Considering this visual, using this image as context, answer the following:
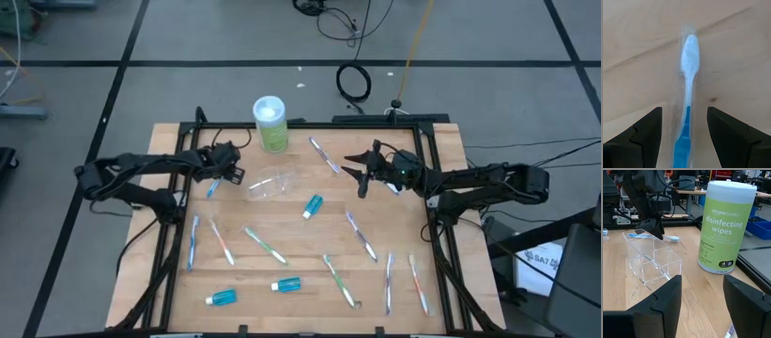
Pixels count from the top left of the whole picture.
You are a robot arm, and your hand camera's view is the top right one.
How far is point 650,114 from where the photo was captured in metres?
0.089

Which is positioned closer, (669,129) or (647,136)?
(647,136)

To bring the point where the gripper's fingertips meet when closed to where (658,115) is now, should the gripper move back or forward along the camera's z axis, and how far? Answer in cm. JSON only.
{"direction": "back", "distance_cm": 2.1}

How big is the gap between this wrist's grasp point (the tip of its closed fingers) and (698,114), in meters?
0.015

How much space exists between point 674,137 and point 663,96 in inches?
1.31

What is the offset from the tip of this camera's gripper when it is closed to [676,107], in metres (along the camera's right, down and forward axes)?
(-0.006, -0.001, 0.011)

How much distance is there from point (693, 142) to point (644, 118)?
51 mm

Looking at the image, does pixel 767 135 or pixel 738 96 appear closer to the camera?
pixel 767 135

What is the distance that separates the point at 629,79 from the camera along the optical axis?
0.126m

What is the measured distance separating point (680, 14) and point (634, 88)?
0.246 feet

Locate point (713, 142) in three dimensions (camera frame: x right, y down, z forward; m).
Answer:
(0.017, 0.037, 0.096)

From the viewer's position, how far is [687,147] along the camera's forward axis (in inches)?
4.52

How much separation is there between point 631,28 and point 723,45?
8.1 centimetres

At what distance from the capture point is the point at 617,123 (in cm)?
12.2

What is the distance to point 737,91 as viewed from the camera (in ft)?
0.394

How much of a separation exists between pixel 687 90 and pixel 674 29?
54 millimetres

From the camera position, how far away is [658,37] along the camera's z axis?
129 millimetres

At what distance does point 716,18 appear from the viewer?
128mm

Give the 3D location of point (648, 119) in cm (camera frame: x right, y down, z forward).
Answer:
(-2.1, 2.0, 8.2)

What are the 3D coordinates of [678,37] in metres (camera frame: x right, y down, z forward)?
(-0.007, -0.040, 0.128)

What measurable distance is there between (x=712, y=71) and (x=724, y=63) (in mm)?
11

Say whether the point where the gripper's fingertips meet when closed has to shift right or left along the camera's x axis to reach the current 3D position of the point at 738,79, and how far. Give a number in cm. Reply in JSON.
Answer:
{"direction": "right", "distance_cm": 4.1}

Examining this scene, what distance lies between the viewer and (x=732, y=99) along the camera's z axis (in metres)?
0.120

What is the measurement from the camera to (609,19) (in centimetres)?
13.3

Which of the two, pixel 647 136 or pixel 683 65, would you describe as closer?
pixel 647 136
